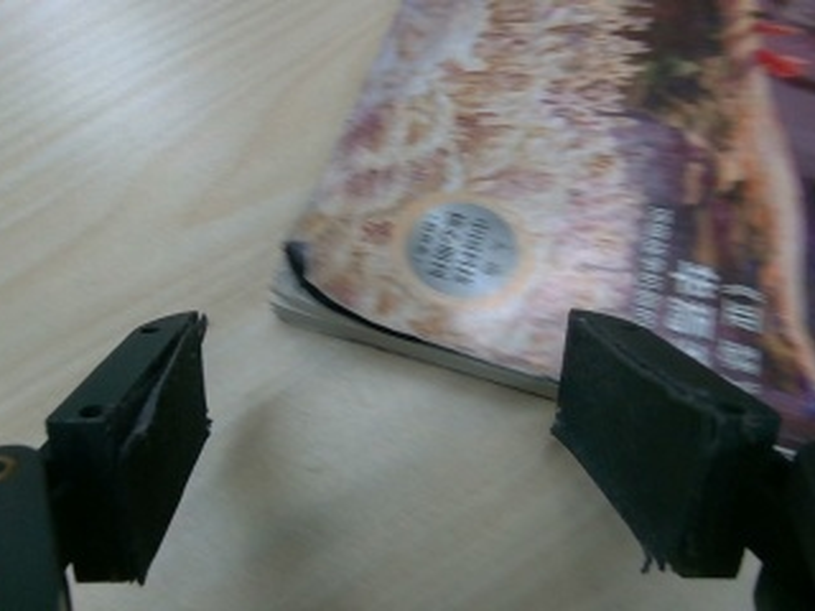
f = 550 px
The z-distance from the camera to the magazine near <604, 159> is 12.6 centimeters.
The estimated width of the round silver sticker near <462, 243> is 2.3 centimeters.
